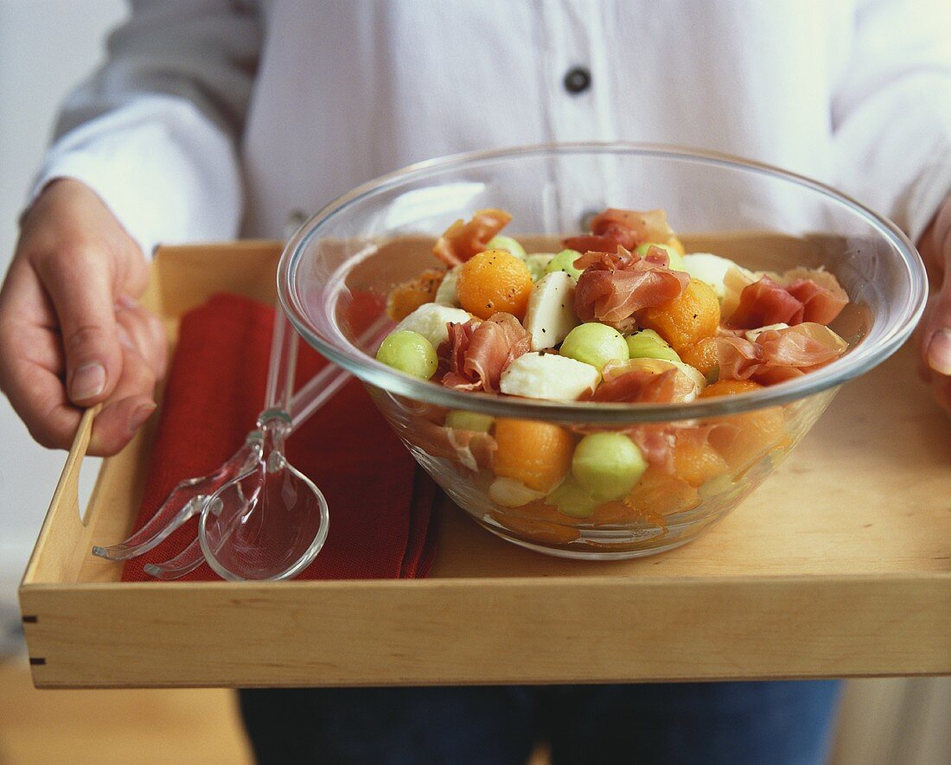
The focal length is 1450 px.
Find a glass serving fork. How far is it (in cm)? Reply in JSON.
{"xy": [226, 472], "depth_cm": 59.5}
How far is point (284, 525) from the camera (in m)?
0.566
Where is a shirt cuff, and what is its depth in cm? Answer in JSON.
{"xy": [154, 170], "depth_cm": 74.6}
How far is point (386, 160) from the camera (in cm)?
77.2
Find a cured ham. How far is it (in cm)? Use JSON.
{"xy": [778, 353], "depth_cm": 53.1}
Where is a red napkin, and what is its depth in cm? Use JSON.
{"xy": [316, 449], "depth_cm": 61.9}
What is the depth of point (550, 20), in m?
0.714
